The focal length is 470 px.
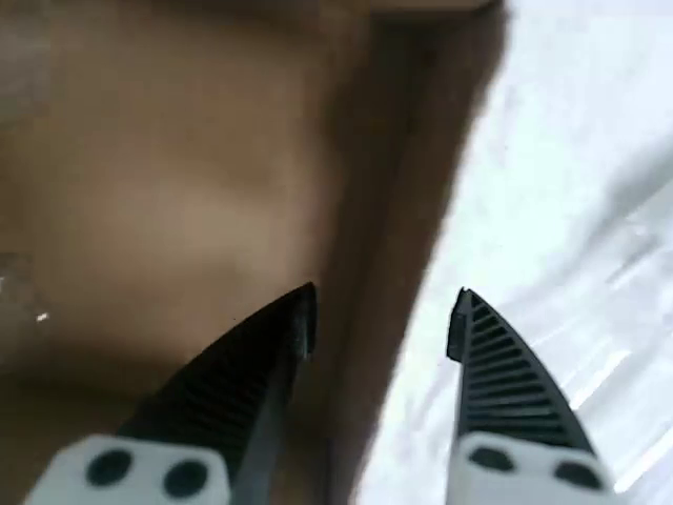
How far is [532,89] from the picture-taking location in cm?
15.7

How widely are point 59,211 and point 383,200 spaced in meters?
0.121

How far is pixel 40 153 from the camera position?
170mm

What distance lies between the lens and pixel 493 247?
170mm

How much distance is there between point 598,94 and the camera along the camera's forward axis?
15.5 cm

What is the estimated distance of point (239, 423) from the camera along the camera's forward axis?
0.089 m

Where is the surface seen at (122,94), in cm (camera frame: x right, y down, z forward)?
(-7.7, -5.5, 16.4)

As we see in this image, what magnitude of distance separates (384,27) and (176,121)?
3.11 inches

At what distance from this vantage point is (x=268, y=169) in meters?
0.174

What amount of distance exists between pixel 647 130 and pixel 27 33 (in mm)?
208

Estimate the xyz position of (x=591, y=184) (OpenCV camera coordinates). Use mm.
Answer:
(84, -23, 163)

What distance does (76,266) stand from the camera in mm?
184

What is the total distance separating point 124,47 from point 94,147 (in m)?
0.037

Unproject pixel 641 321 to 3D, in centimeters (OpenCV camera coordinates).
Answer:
(11.0, 2.5, 17.7)

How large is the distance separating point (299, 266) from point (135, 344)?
7.5 centimetres

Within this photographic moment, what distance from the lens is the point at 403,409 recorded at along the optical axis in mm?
183

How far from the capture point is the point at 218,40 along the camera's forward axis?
0.159 m

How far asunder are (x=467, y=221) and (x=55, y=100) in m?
0.150
